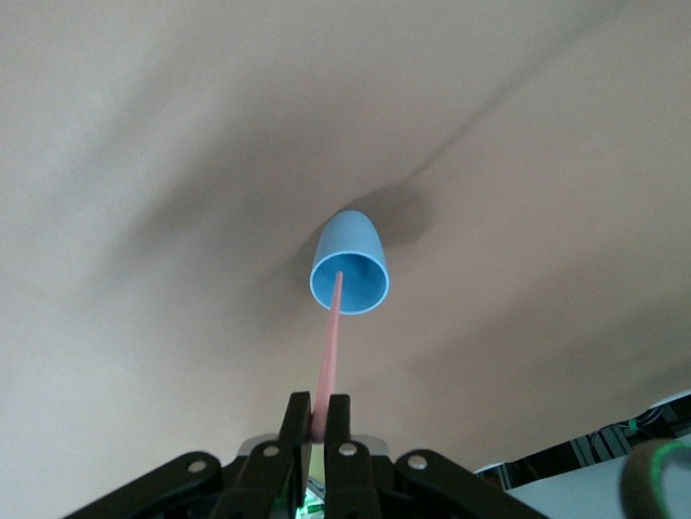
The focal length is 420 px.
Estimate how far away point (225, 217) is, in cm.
47.8
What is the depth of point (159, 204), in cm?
46.8
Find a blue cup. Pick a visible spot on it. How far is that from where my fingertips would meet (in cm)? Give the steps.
Where the fingertips would meet: at (320, 413), depth ≈ 16.4 cm
Blue cup: at (349, 248), depth ≈ 37.9 cm
Forward = object depth − fingertip depth = 37.9 − 16.4 = 21.5 cm
Right of the fingertips ≈ 1.2 cm
Down from the fingertips ≈ -7.1 cm
Total distance = √(forward² + right² + down²) = √(21.5² + 1.2² + (-7.1)²) = 22.7 cm
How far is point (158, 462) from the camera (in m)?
0.789
